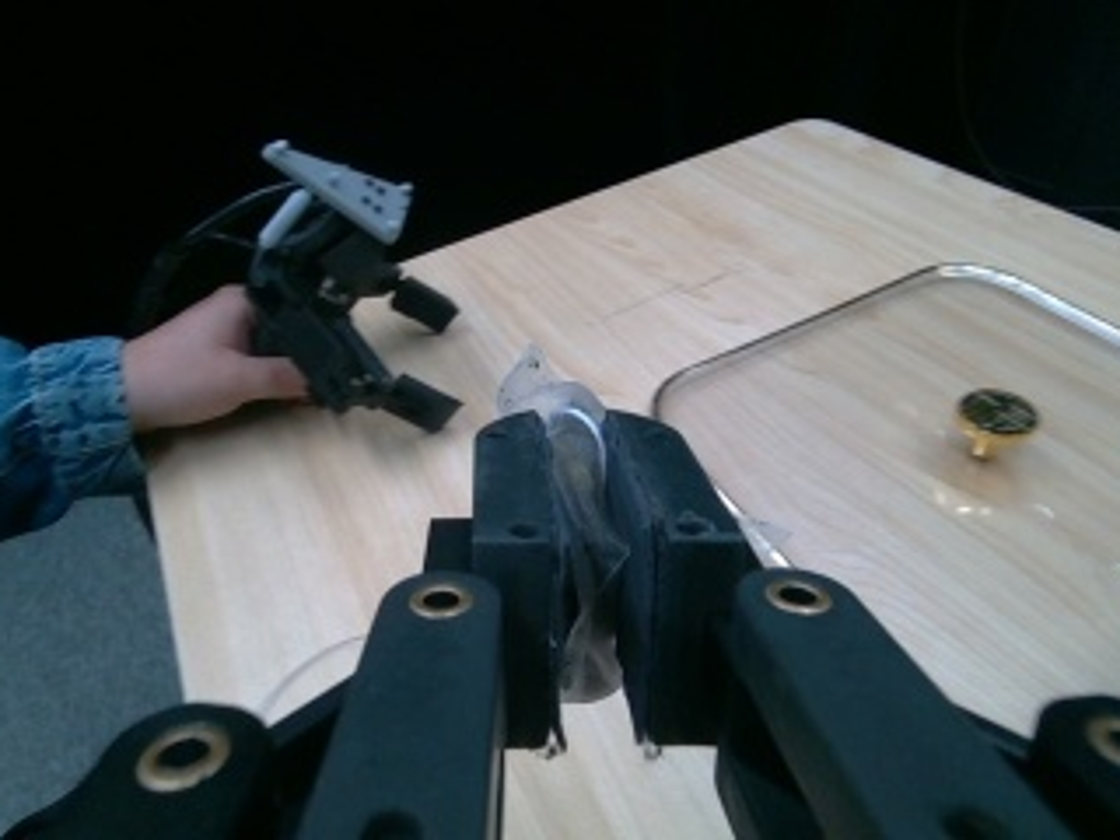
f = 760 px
Prompt: Do you know how wide the small brass knob is?
Response: roughly 33 millimetres

Prompt: distance camera the small brass knob
Response: roughly 344 millimetres

